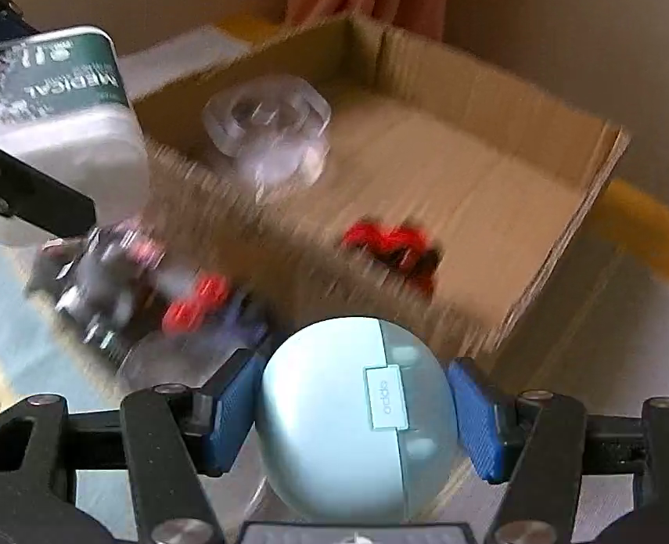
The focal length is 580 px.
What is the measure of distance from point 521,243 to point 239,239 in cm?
19.0

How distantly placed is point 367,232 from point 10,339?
0.685ft

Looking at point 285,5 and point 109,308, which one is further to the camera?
point 285,5

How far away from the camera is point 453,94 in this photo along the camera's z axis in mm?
441

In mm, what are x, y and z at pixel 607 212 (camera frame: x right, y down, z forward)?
(215, -44, 422)

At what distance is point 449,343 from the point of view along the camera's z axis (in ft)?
0.77

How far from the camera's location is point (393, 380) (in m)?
0.13

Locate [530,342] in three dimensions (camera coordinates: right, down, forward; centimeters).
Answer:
(11.5, 4.3, 32.9)

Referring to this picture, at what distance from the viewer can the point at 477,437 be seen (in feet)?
0.36

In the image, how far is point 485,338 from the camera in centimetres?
23.0

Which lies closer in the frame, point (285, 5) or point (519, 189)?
point (519, 189)

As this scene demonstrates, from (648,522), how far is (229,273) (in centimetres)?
27.5

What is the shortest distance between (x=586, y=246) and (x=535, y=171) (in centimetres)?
7.5

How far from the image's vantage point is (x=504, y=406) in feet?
0.34

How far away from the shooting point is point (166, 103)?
0.35 metres

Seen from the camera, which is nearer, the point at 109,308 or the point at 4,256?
the point at 109,308

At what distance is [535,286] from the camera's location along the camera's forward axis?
0.25 metres

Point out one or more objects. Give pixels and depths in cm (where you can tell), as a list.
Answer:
- pale blue earbud case (348, 425): 12.3 cm
- red toy (391, 250): 27.9 cm
- tub (59, 116): 17.8 cm
- clear jar (271, 127)
- box (564, 170): 41.7 cm
